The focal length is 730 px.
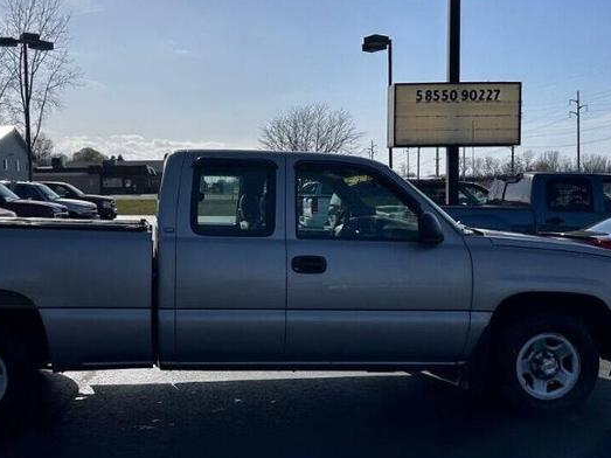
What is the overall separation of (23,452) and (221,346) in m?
1.46

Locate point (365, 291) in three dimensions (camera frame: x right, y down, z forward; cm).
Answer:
(41, 43, 508)

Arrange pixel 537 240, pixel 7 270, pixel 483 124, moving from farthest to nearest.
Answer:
pixel 483 124, pixel 537 240, pixel 7 270

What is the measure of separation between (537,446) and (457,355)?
30.7 inches

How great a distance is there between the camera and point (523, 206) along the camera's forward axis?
1151 centimetres

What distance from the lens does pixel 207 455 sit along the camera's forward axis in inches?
185

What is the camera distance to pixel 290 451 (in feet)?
15.8

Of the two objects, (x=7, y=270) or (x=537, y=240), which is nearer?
(x=7, y=270)

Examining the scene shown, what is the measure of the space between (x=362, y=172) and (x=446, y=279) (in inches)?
38.0

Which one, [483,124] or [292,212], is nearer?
[292,212]

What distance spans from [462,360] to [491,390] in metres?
0.44

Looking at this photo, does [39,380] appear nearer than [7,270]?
No

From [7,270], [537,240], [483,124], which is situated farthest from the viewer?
[483,124]

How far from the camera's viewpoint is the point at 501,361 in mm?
5366

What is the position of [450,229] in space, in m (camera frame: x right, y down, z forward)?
(1.03, 0.00, 5.28)

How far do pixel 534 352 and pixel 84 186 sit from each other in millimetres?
68310

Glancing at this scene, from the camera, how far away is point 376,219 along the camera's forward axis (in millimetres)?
5251

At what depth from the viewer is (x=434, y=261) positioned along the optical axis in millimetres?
5171

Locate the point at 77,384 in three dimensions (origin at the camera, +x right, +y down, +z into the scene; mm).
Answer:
(-2008, 1376, 6256)

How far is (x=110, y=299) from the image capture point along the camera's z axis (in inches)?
187

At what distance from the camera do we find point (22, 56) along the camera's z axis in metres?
32.5

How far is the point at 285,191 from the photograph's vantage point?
5122mm

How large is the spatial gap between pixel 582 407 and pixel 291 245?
272cm
